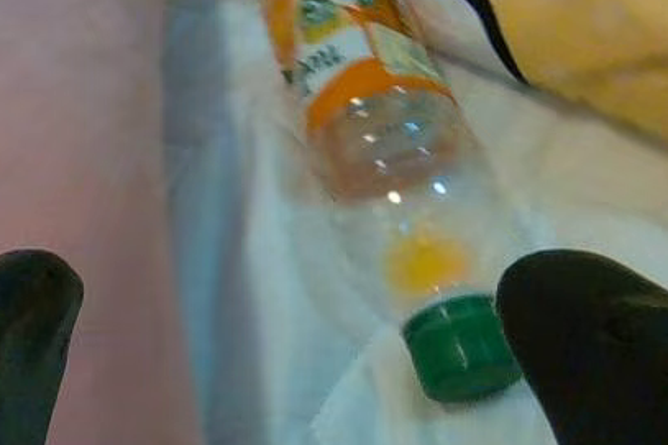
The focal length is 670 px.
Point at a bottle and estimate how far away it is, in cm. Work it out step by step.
Pixel: (429, 235)
Edge pixels: (332, 196), (468, 130)
Apparent size = sqrt((468 - 332)**2 + (196 - 130)**2) = 151 px
Real size ~ 5.1 cm
Depth = focal length * real size / apparent size = 670 * 5.1 / 151 = 22.6 cm
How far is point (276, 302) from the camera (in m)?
0.223
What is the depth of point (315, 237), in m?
0.233
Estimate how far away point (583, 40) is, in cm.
19.2
